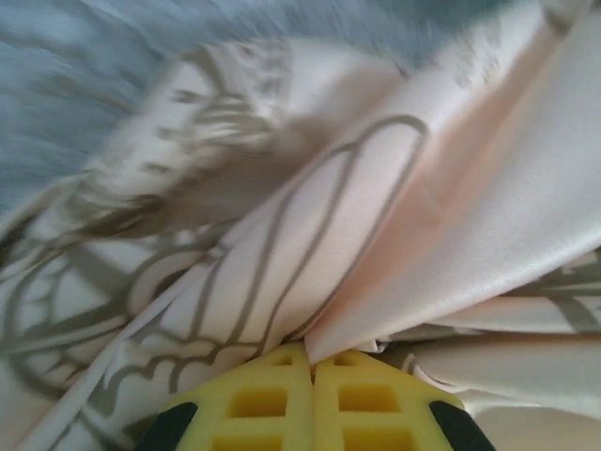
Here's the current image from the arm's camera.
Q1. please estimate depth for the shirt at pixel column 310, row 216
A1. 7.1 cm.

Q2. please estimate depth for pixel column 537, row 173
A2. 6.8 cm.

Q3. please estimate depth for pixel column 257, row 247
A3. 7.3 cm.

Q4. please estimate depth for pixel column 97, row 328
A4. 8.5 cm.

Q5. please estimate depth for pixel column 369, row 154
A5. 7.0 cm.

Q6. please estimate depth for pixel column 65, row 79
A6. 10.6 cm.

